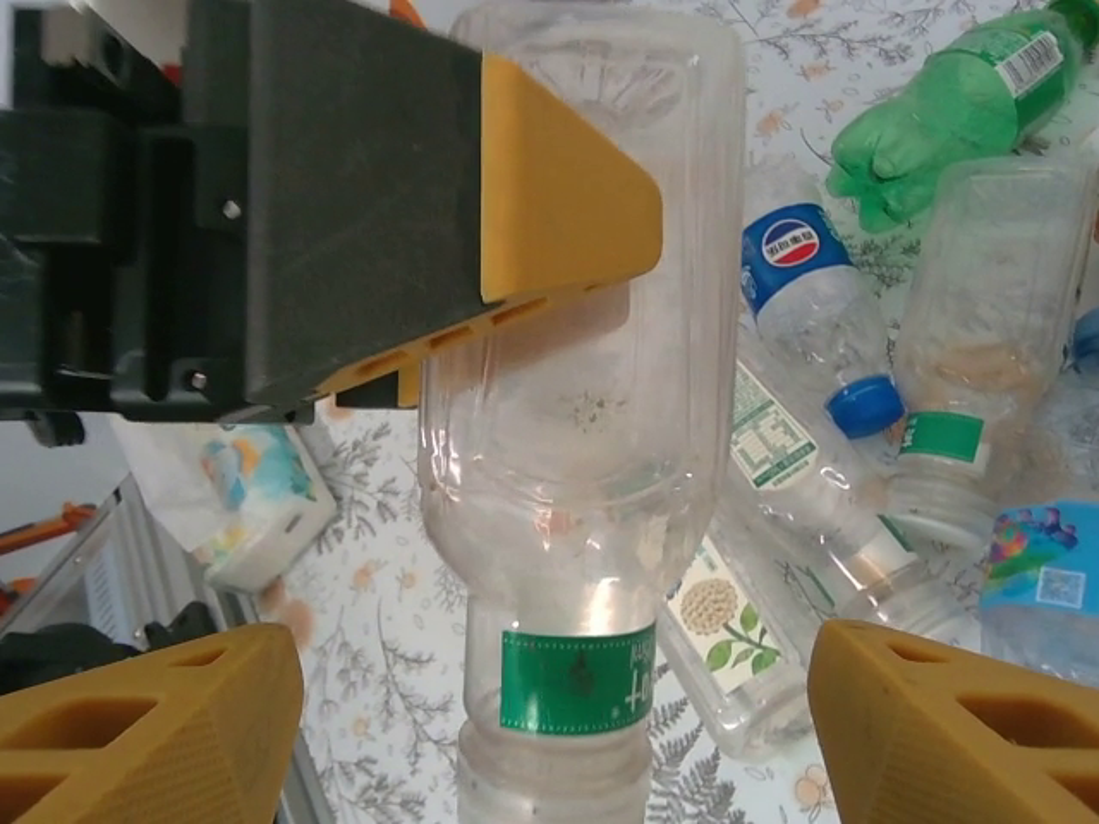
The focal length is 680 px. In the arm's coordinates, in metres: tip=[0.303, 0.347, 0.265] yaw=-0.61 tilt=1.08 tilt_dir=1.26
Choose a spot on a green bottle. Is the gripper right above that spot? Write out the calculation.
Green bottle: at (993, 86)
Spot straight below the gripper: (667, 695)
Offset right in the image ≈ 0.134 m
Offset up in the image ≈ 0.268 m
Image right, in the arm's axes = (cos(yaw), sin(yaw)) = (cos(-0.61), sin(-0.61)) = (0.820, -0.573)
Image up, in the arm's axes = (-sin(yaw), cos(yaw)) = (0.573, 0.820)
Move = offset right × image right + offset up × image up = 0.134 × (0.820, -0.573) + 0.268 × (0.573, 0.820) = (0.263, 0.143) m
Goal = tip + move = (0.303, 0.347) + (0.263, 0.143) = (0.566, 0.490) m
Distance to move = √(0.263² + 0.143²) = 0.299 m
Lined up (within 0.02 m)? 0.299 ≥ 0.02, so no
